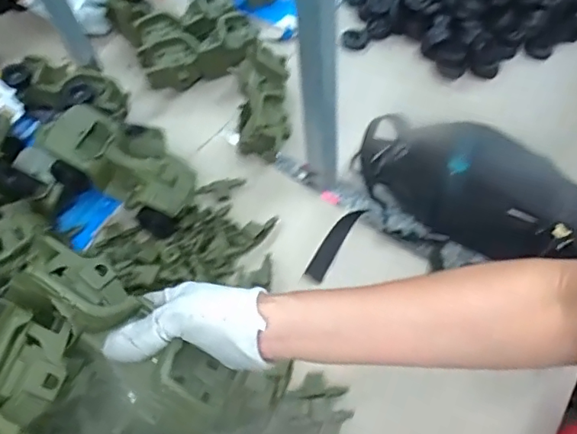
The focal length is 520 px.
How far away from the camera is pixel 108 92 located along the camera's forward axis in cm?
74.0

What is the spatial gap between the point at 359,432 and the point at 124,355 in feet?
0.913

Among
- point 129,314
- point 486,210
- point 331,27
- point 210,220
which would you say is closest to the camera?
point 129,314

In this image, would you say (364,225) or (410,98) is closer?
(364,225)

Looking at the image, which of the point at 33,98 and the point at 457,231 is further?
the point at 33,98

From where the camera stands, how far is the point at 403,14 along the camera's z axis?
2.764 feet

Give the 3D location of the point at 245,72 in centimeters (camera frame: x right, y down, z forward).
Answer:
(-6.2, -20.7, 74.5)

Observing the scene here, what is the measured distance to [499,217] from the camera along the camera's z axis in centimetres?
60.3

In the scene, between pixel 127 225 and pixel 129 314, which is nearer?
pixel 129 314

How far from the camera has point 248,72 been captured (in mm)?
745

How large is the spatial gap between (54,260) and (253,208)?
0.332m

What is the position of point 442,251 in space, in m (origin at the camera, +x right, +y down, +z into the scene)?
(0.191, 0.042, 0.647)

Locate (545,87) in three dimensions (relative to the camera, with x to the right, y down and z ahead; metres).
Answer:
(0.381, -0.192, 0.772)

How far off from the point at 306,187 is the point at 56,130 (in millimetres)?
316

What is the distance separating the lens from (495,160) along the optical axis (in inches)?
24.14

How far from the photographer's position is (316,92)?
0.563 m

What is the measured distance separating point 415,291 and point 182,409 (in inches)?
7.27

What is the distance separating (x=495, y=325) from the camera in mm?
354

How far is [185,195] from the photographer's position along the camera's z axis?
2.074ft

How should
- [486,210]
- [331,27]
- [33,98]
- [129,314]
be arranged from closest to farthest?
[129,314] < [331,27] < [486,210] < [33,98]

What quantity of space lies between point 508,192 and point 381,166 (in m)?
0.157

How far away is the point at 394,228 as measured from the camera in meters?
0.654

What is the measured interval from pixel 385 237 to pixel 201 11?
467mm
